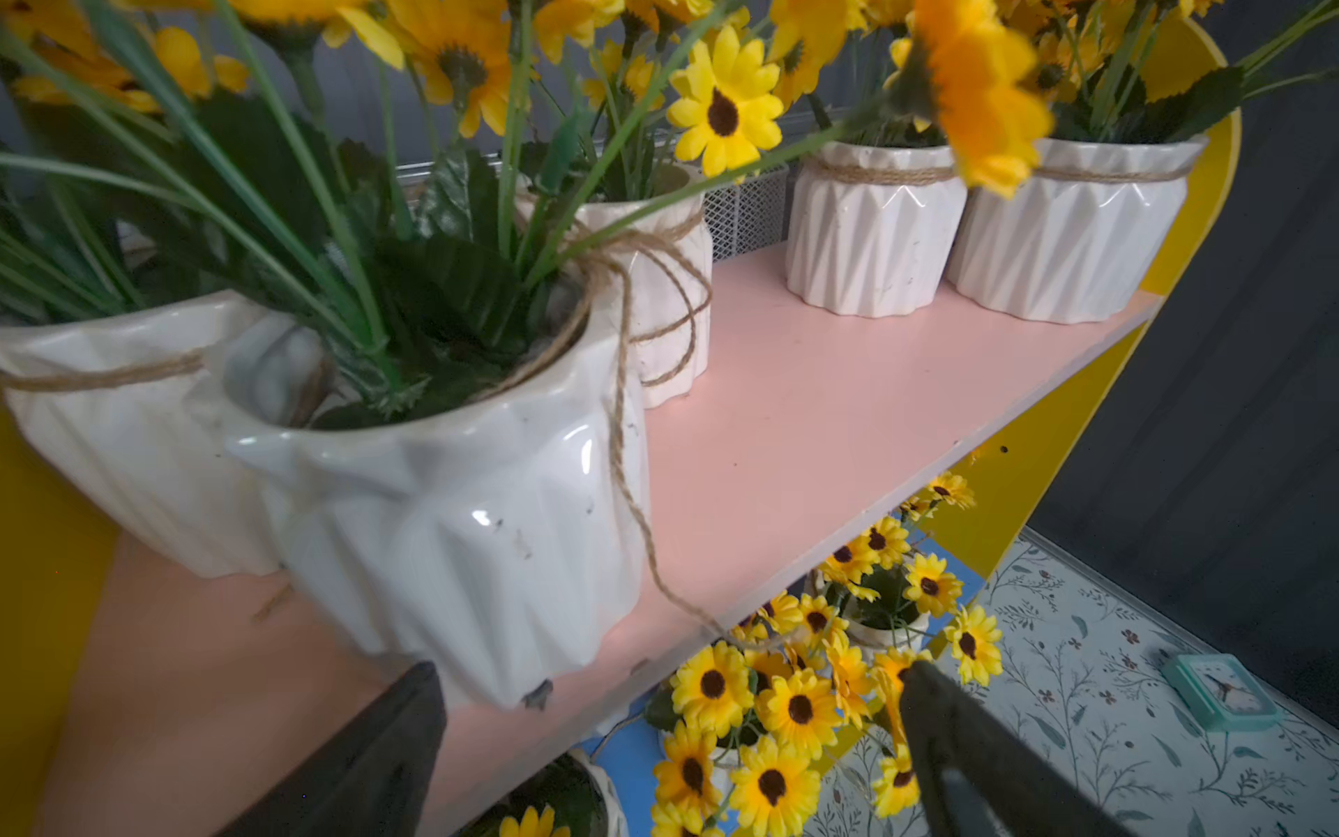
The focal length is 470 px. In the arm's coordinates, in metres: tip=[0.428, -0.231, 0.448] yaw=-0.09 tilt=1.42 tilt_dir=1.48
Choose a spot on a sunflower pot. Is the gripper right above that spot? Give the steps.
Sunflower pot: pixel (876, 210)
Where the gripper would land: (672, 747)
Gap right in the picture ≈ 0.104 m
Gap up in the picture ≈ 0.198 m
Picture right, in the arm's axes = (cos(yaw), sin(yaw)) = (cos(-0.09), sin(-0.09)) = (0.996, -0.090)
Picture up, in the arm's axes = (-sin(yaw), cos(yaw)) = (0.090, 0.996)
Move = gap right × picture right + gap up × picture up = 0.104 × (0.996, -0.090) + 0.198 × (0.090, 0.996) = (0.121, 0.188) m
Goal = tip + move = (0.428, -0.231) + (0.121, 0.188) = (0.549, -0.043) m
Length of the move = √(0.121² + 0.188²) = 0.224 m
Lined up (within 0.02 m)? 0.224 ≥ 0.02, so no
